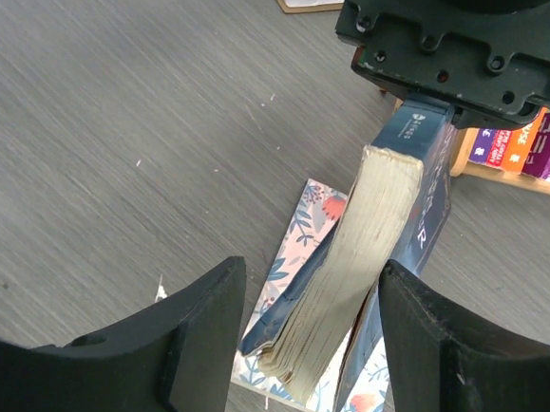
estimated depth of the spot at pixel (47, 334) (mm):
309
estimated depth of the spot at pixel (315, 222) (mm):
386
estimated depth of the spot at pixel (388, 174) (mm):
111
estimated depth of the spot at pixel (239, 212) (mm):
394
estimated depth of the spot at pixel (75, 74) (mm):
408
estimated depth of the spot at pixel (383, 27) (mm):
126
